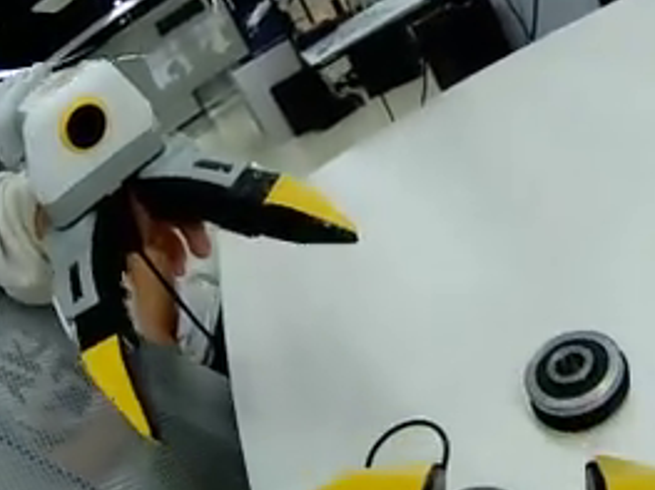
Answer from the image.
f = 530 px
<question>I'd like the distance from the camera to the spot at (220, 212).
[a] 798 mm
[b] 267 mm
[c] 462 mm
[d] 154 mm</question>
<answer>[b] 267 mm</answer>
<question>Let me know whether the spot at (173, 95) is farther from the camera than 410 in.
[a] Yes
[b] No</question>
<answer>[b] No</answer>
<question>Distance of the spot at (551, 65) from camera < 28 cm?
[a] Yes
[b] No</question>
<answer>[b] No</answer>
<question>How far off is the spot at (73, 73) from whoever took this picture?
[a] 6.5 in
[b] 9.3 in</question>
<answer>[b] 9.3 in</answer>
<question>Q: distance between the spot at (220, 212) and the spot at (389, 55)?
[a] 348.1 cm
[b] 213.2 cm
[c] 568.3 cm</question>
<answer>[a] 348.1 cm</answer>
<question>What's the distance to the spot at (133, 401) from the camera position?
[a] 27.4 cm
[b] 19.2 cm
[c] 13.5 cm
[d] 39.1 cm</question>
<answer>[b] 19.2 cm</answer>
